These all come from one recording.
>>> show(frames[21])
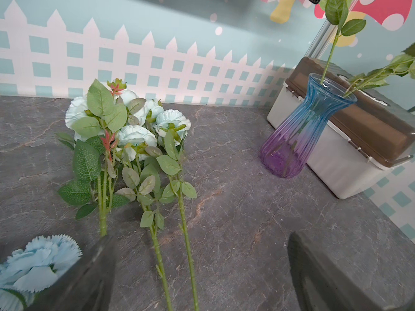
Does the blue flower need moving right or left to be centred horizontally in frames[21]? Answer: right
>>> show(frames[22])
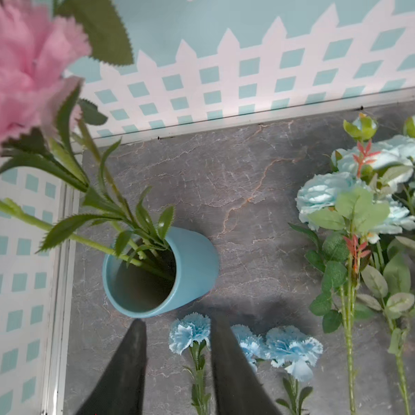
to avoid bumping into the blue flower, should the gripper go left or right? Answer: left
